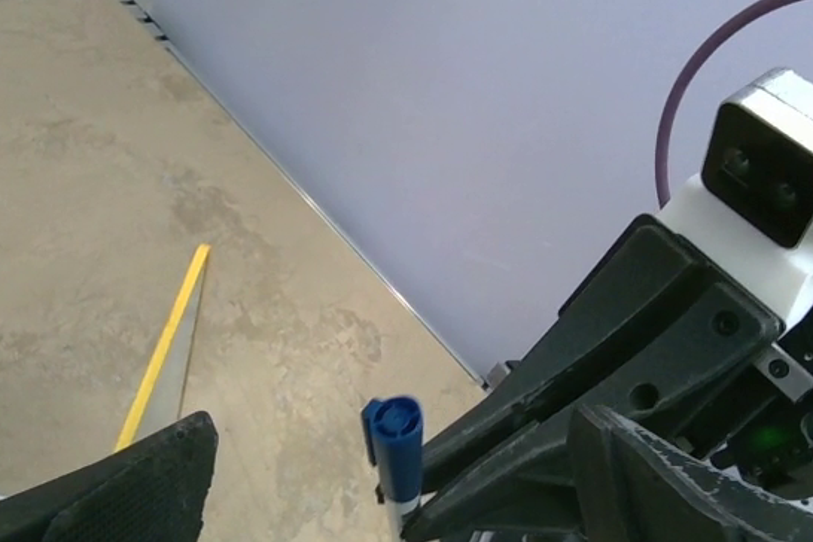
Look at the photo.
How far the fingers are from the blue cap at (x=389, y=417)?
0.3 in
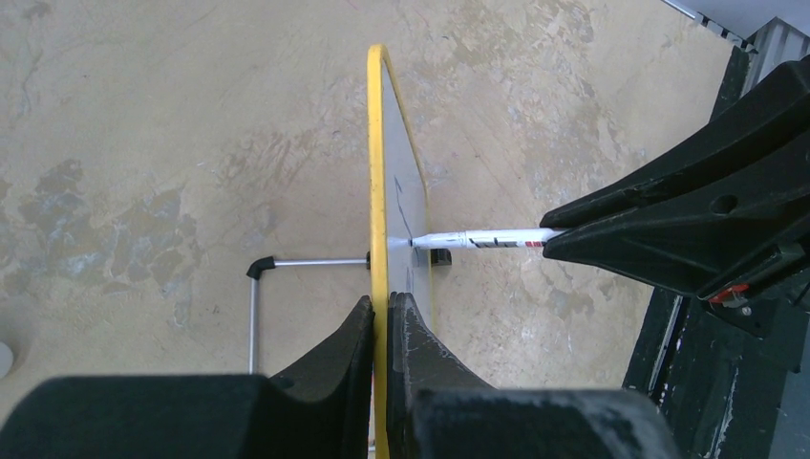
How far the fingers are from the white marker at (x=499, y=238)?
3.5 in
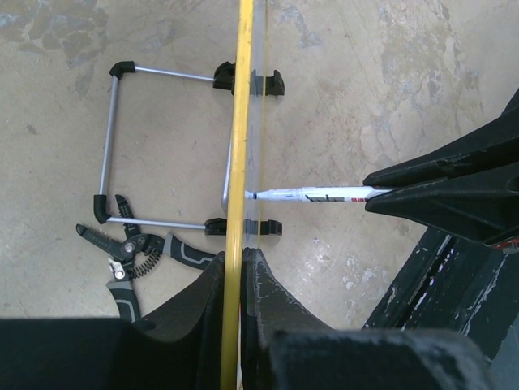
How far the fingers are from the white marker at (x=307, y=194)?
3.4 in
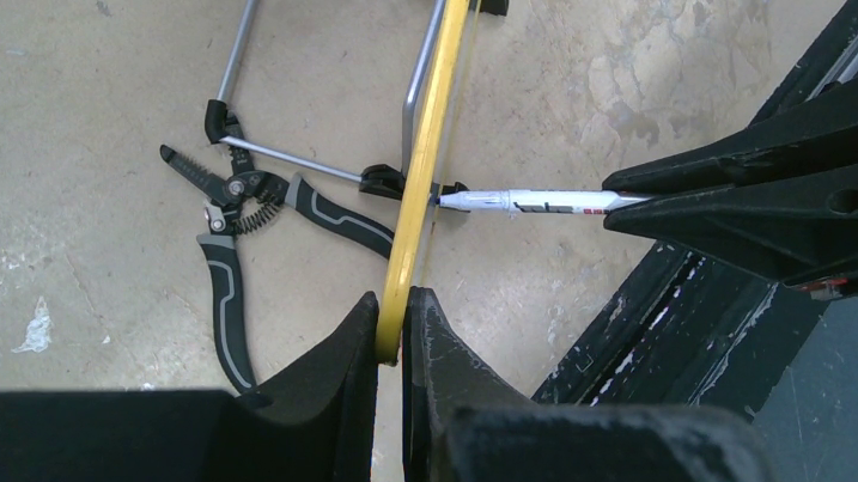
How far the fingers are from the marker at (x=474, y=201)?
3.2 in
